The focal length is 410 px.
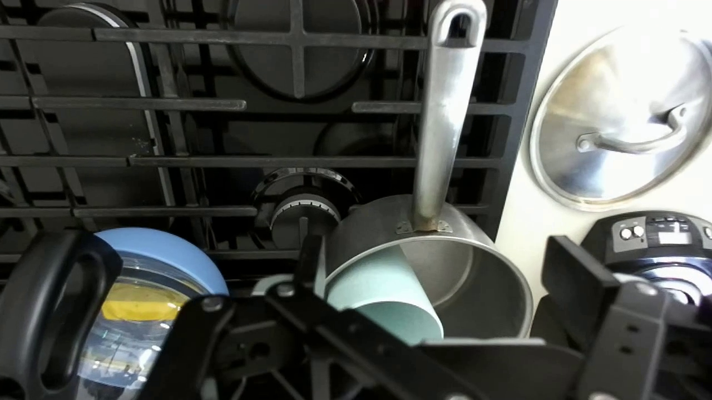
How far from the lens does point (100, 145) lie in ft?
1.20

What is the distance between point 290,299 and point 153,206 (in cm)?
31.2

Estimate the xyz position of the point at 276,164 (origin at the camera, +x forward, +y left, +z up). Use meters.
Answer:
(0.357, 0.071, 0.034)

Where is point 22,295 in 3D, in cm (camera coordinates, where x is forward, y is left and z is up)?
(23.3, 19.1, -5.3)

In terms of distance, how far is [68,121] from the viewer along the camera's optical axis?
35.3 centimetres

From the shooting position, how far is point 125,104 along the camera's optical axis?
0.32 metres

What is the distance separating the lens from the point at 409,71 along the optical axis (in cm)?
35.8

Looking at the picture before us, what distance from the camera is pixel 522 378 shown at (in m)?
0.09

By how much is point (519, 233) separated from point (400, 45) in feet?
0.81

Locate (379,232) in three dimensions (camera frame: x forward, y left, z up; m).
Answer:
(0.327, -0.017, -0.024)

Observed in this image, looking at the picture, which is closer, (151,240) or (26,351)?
(26,351)

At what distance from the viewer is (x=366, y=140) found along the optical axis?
15.33 inches

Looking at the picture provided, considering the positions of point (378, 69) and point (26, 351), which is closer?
point (26, 351)

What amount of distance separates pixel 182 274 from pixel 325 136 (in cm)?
17.3

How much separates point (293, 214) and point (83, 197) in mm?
196

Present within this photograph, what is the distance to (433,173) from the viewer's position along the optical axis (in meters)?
0.28

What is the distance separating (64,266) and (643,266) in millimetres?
503

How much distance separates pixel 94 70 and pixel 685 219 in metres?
0.57

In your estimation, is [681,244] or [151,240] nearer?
[151,240]

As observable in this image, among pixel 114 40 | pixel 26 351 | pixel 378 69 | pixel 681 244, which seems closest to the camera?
pixel 26 351

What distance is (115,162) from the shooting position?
0.35m

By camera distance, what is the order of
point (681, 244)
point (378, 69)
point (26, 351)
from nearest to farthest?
point (26, 351)
point (378, 69)
point (681, 244)

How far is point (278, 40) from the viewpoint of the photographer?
1.006ft
